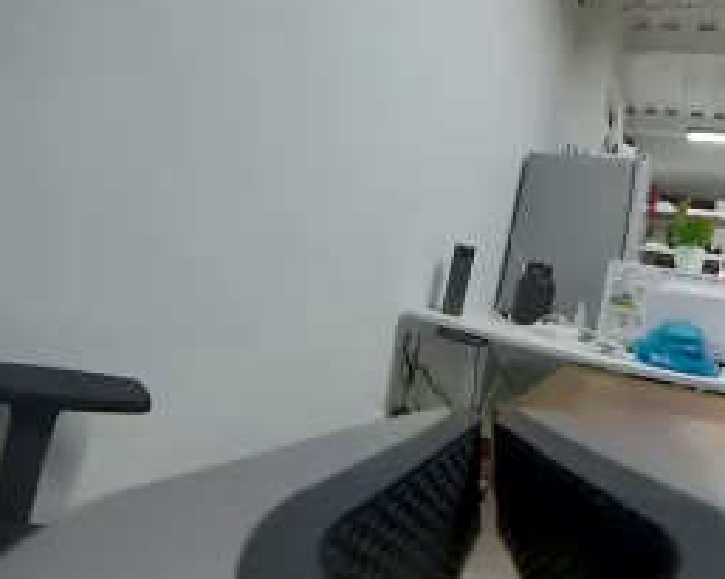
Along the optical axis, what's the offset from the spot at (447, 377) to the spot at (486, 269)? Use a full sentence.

The spot at (486, 269) is more remote from the camera than the spot at (447, 377) by 1 ft.

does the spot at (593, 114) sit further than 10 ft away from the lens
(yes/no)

no

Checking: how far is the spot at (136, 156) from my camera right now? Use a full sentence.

The spot at (136, 156) has a depth from the camera of 2 ft.

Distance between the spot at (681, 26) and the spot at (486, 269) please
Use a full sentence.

The spot at (681, 26) and the spot at (486, 269) sit about 8 ft from each other.

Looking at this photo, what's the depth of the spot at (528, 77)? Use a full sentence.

The camera depth at the spot at (528, 77) is 5 ft.

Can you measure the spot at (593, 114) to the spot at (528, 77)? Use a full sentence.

In the real scene, the spot at (593, 114) and the spot at (528, 77) are separated by 2 ft, point to point.

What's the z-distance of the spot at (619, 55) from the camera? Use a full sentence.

The spot at (619, 55) is at a depth of 7 ft.

